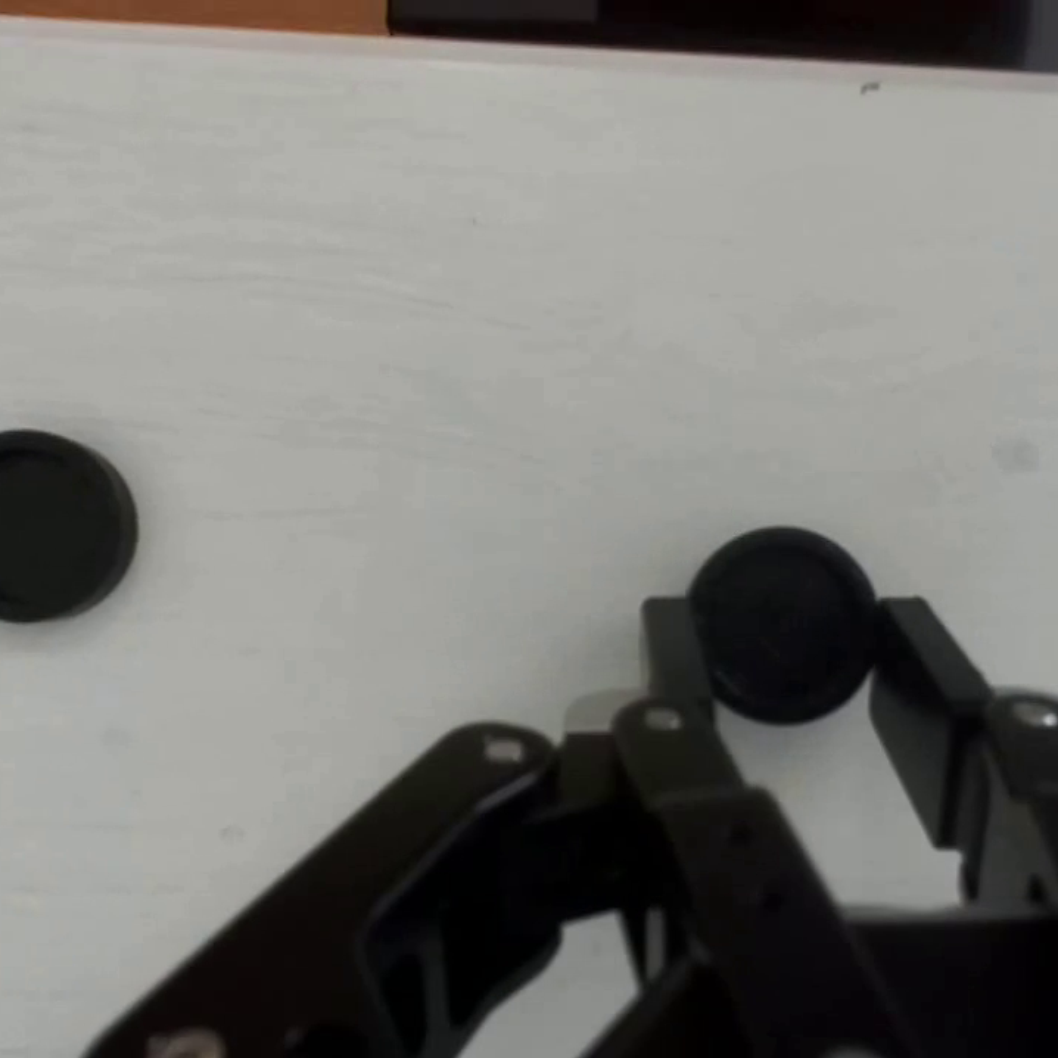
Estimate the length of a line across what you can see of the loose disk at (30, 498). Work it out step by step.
Actual size ~ 3.1 cm
Endpoints: (30, 431), (30, 622)
Size in pixels = 622 - 431 = 191 px
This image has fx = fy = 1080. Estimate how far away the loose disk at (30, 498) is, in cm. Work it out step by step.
Depth = focal length * actual size / size in pixels = 1080 * 3.1 / 191 = 17.5 cm
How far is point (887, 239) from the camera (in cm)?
19.0
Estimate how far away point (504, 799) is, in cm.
11.0
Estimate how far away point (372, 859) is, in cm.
10.0
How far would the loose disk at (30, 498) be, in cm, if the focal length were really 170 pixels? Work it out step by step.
Depth = focal length * actual size / size in pixels = 170 * 3.1 / 191 = 2.8 cm
